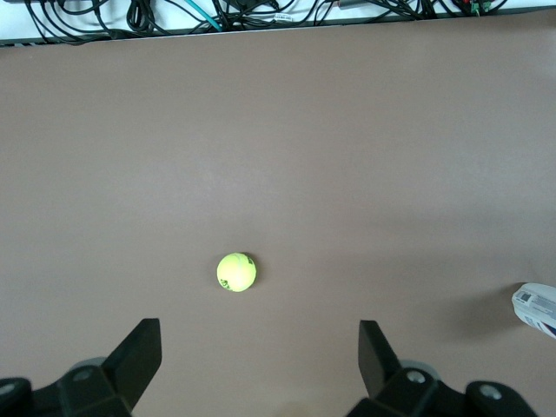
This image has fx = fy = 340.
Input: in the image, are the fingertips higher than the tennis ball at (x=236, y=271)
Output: no
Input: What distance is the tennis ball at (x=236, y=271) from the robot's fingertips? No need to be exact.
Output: approximately 42 cm
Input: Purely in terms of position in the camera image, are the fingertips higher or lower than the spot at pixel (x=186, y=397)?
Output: higher
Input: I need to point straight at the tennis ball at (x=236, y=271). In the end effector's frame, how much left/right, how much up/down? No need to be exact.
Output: 7 cm left and 7 cm down
